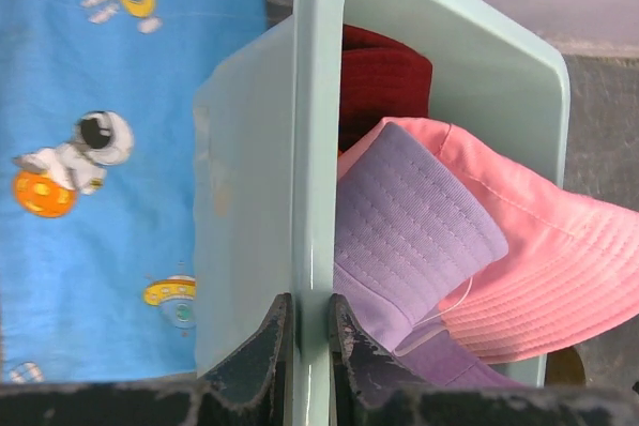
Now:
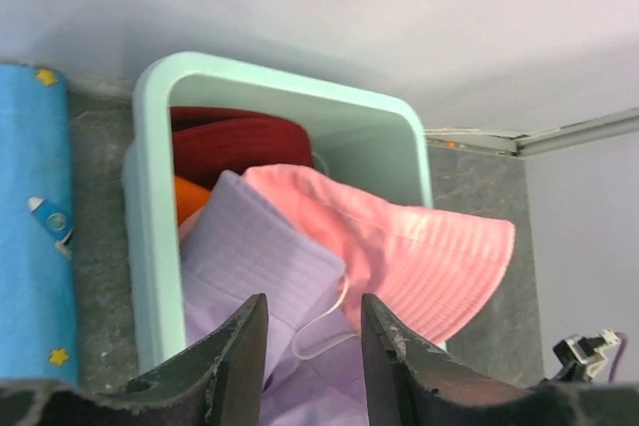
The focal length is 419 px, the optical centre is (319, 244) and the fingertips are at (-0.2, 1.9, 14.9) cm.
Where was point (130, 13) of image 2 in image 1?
out of view
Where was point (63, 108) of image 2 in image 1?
[262, 14]
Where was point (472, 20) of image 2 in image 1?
out of view
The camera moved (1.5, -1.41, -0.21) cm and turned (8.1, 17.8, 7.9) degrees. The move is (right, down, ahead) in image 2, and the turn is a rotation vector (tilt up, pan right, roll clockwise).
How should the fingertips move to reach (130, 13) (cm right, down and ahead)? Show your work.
Same point in image 1: out of view, so can't triangulate
Depth ~ 23.2 cm
Right of the camera ~ -10.6 cm
Down from the camera ~ -13.0 cm
Offset = (right, down, depth) - fingertips = (-10.6, -13.0, 23.2) - (-0.2, 1.9, 14.9) = (-10.4, -14.9, 8.3) cm
Between the fingers? no
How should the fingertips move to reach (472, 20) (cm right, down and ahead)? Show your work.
Same point in image 1: out of view, so can't triangulate
Depth ~ 27.0 cm
Right of the camera ~ 10.0 cm
Down from the camera ~ -14.6 cm
Offset = (right, down, depth) - fingertips = (10.0, -14.6, 27.0) - (-0.2, 1.9, 14.9) = (10.2, -16.5, 12.1) cm
Between the fingers? no
